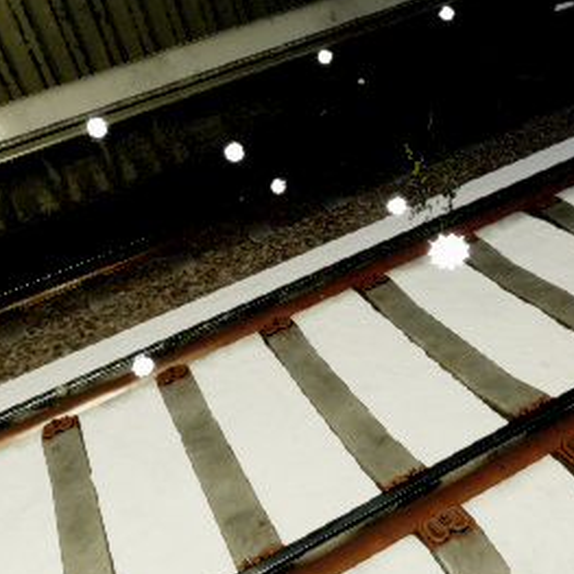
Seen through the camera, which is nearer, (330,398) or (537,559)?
(537,559)

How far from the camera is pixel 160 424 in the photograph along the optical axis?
14.3 ft

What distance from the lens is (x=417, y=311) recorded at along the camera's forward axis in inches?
181

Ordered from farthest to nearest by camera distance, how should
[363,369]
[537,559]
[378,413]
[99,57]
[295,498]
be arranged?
[99,57] > [363,369] > [378,413] > [295,498] > [537,559]

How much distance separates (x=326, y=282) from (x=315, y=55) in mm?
2432

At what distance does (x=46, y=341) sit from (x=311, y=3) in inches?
145

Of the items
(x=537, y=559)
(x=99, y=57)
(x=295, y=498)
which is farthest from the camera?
(x=99, y=57)

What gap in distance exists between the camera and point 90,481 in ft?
13.3

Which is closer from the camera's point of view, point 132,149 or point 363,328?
point 363,328

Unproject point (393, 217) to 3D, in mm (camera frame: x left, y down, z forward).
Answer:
(-983, -632, 6295)

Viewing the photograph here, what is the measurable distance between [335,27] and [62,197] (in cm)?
276

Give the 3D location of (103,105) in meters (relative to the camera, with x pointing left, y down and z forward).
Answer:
(1.45, -1.45, 5.69)

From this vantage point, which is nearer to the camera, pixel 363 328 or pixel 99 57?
pixel 363 328

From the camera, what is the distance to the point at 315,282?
16.1 feet

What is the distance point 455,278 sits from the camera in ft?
16.0

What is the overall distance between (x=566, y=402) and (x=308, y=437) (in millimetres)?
1415

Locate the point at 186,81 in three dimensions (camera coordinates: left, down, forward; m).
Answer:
(0.81, -1.69, 5.83)

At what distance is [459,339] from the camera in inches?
166

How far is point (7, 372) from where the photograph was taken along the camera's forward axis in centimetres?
571

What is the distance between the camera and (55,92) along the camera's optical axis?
566 cm

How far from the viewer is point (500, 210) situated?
5.26 metres

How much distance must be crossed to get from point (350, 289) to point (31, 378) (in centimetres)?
258

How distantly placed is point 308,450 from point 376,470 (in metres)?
0.48
